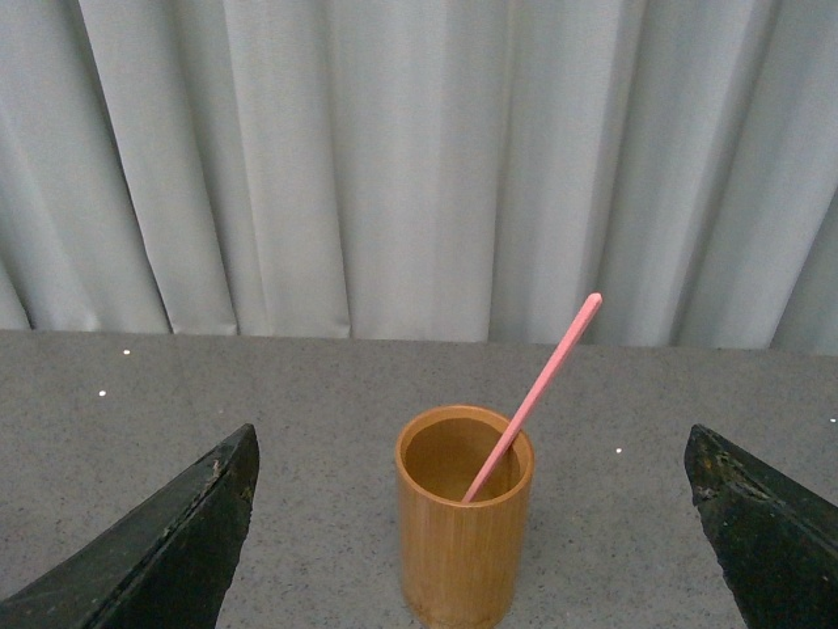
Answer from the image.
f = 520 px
[request] Estimate the left/right move needed to align the gripper with the chopstick. Roughly is fine. Say it as you would aloud.
[reply] Right by six centimetres.
[request] distance from camera to the holder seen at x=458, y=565? Roughly is fine. Say it as you would aloud.
[reply] Thirty centimetres.
[request] Going 9.7 centimetres along the direction the fingers point: short of the chopstick still?
[reply] Yes.
